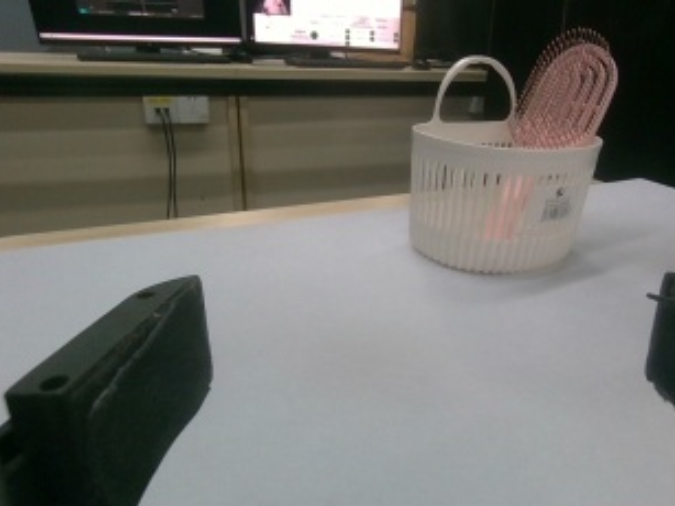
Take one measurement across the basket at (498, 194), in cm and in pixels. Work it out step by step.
Actual span ≈ 14.1 cm
Edge pixels: (413, 145), (586, 197)
Apparent span = √((586 - 413)² + (197 - 145)²) = 181 px
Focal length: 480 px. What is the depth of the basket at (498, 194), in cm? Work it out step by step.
Depth = focal length · actual span / apparent span = 480 · 14.1 / 181 = 37.4 cm
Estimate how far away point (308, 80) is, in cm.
140.7
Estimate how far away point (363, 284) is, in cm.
35.0
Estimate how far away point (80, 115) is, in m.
1.220
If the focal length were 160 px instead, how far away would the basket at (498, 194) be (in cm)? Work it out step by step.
Depth = focal length · actual span / apparent span = 160 · 14.1 / 181 = 12.5 cm
